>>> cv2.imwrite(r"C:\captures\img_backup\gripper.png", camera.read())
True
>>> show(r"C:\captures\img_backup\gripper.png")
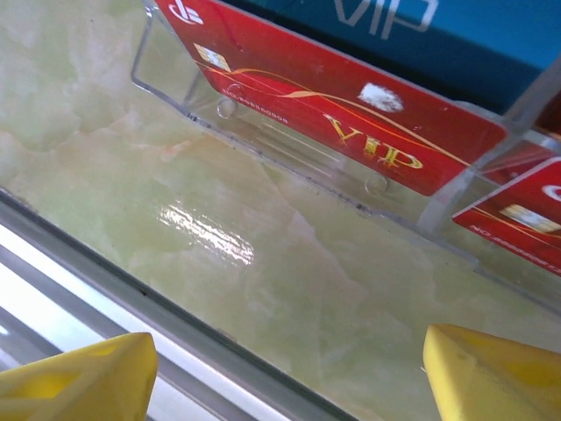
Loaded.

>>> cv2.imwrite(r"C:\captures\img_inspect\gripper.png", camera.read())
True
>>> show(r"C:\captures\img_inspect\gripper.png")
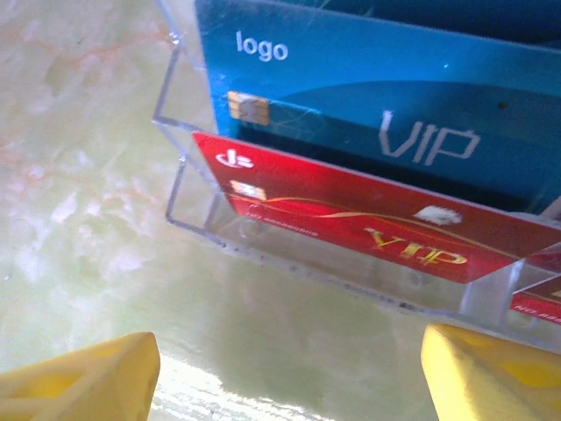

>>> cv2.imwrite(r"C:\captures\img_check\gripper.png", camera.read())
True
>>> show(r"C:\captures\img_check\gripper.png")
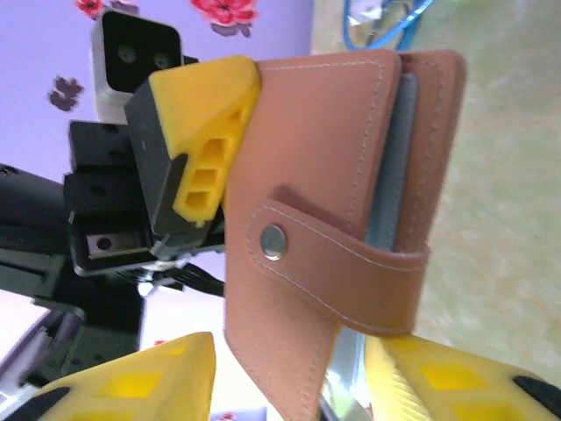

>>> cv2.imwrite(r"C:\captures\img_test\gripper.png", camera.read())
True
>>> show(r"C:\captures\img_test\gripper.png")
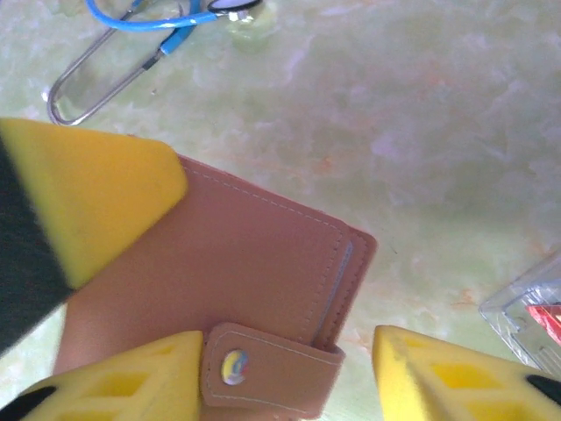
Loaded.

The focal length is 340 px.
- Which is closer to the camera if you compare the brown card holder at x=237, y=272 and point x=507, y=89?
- the brown card holder at x=237, y=272
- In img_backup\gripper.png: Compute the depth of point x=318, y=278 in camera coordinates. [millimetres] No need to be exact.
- about 125mm
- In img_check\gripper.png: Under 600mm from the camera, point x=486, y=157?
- yes
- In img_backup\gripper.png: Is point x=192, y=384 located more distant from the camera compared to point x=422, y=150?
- yes
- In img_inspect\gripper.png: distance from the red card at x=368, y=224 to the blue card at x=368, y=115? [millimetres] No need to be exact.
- about 35mm
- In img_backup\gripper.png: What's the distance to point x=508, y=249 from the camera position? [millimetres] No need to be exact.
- about 107mm
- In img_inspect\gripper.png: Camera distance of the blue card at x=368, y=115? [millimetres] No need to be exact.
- about 71mm
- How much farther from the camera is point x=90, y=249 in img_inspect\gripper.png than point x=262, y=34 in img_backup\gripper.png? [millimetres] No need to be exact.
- 71mm
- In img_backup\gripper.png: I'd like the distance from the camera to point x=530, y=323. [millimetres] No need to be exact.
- about 107mm
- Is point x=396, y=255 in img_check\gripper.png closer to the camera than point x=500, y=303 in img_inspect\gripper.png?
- yes
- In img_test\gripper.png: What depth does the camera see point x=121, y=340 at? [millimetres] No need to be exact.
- about 89mm
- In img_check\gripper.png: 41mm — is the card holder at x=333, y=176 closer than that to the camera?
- no
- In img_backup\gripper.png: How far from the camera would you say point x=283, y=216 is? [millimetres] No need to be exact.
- about 127mm
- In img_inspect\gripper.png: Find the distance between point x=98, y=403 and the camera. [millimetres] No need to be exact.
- about 67mm
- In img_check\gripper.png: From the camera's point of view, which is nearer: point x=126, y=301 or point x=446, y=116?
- point x=446, y=116
